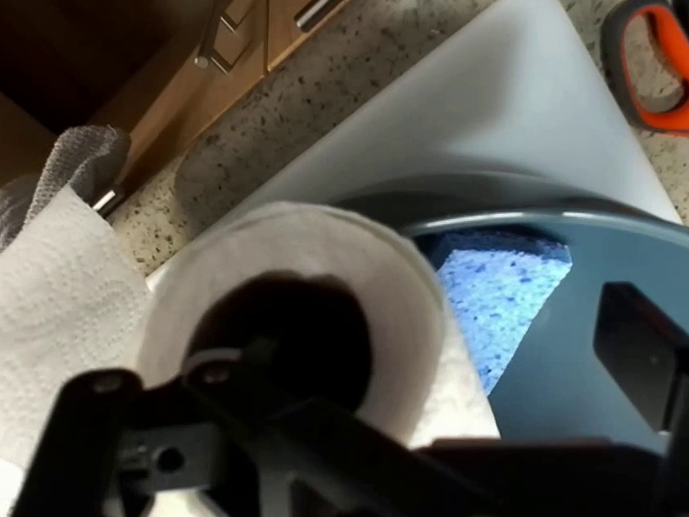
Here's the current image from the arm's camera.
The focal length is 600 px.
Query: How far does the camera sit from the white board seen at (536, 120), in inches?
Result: Around 11.4 in.
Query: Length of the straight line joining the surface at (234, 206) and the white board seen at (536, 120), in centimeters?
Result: They're about 15.6 cm apart.
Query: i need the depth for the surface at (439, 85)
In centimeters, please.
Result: Somewhere near 27.7 cm.
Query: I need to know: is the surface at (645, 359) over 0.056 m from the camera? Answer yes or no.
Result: yes
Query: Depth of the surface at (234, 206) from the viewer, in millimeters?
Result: Depth: 309 mm.
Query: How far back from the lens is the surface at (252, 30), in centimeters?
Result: The camera is 55.3 cm from the surface at (252, 30).
